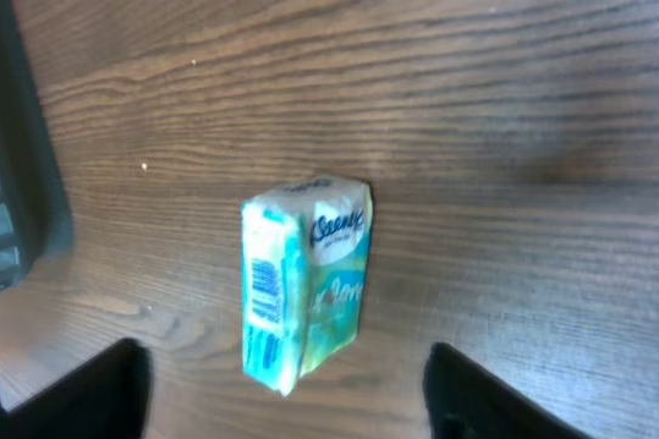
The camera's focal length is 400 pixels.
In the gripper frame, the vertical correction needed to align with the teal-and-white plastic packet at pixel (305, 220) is 1.6 cm up.
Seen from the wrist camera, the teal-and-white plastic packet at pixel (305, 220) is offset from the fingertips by 0.8 cm right.
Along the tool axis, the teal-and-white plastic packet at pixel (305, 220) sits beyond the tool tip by 4.3 cm.
